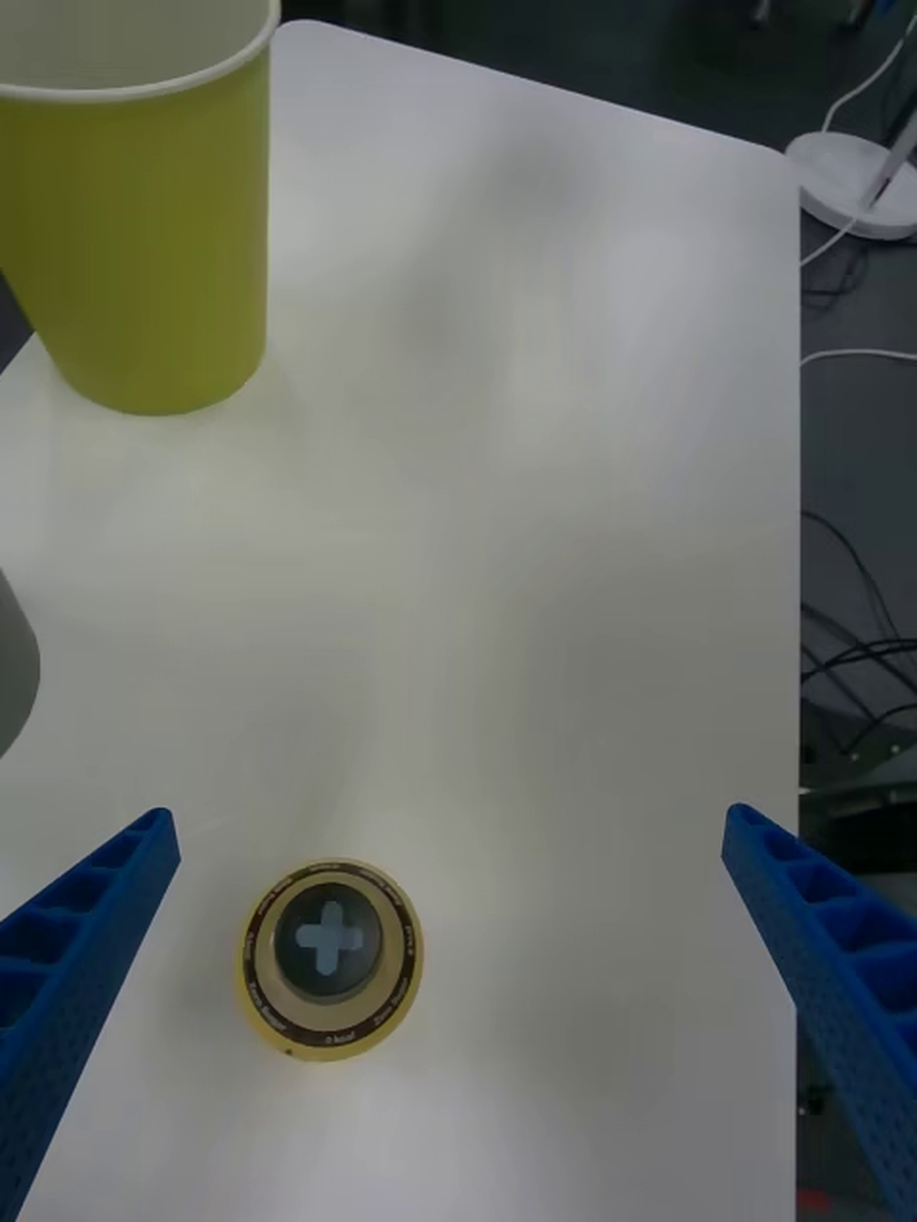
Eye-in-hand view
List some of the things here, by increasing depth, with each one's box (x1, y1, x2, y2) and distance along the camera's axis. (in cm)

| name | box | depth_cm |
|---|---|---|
| gray round object | [273, 882, 382, 1001] | 20.1 |
| yellow-green paper cup | [0, 0, 279, 414] | 35.7 |
| black cable | [800, 638, 917, 685] | 145.2 |
| black cable | [800, 601, 917, 695] | 150.7 |
| black cable | [802, 510, 904, 643] | 151.3 |
| black cable | [802, 241, 871, 315] | 200.6 |
| white lamp base | [785, 132, 917, 241] | 216.8 |

